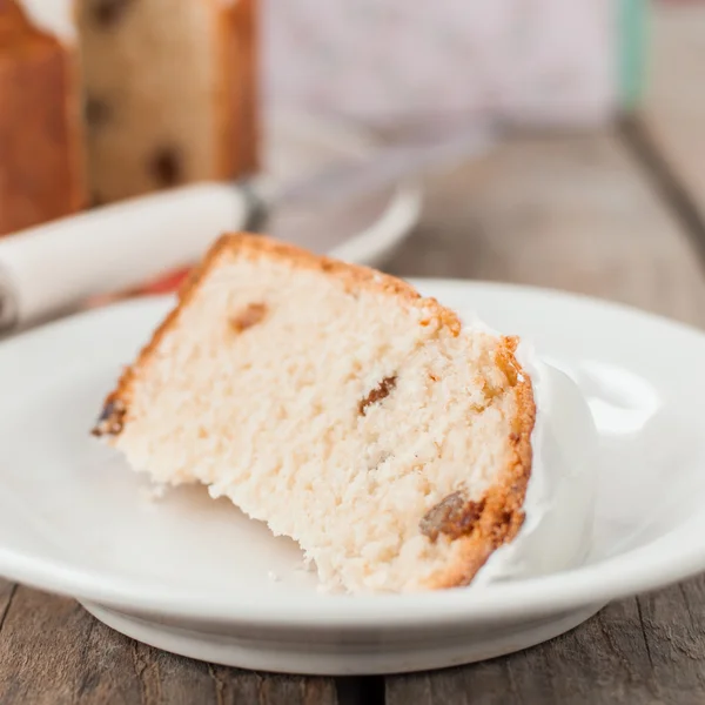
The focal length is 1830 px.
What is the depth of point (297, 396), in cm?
44.9
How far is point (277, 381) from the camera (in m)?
0.46
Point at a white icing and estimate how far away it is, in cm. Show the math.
Location: (552, 481)
Edge pixels: (538, 575), (564, 375)
Size in pixels = √((564 - 538)² + (575 - 375)²) = 202 px
Real size ≈ 4.4 cm
Distance from the camera = focal length · real size / size in pixels = 1830 · 4.4 / 202 = 39.9 cm
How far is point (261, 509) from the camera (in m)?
0.44
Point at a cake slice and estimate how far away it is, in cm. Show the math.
Location: (334, 414)
Edge pixels: (154, 336), (521, 502)
Size in pixels = √((521 - 154)² + (502 - 336)²) = 403 px
Real size ≈ 9.6 cm
Distance from the camera = focal length · real size / size in pixels = 1830 · 9.6 / 403 = 43.6 cm
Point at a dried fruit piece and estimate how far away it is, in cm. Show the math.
Location: (451, 517)
Edge pixels: (421, 529), (483, 504)
Size in pixels = √((483 - 421)² + (529 - 504)²) = 67 px
Real size ≈ 1.5 cm
Distance from the camera = focal length · real size / size in pixels = 1830 · 1.5 / 67 = 41.0 cm
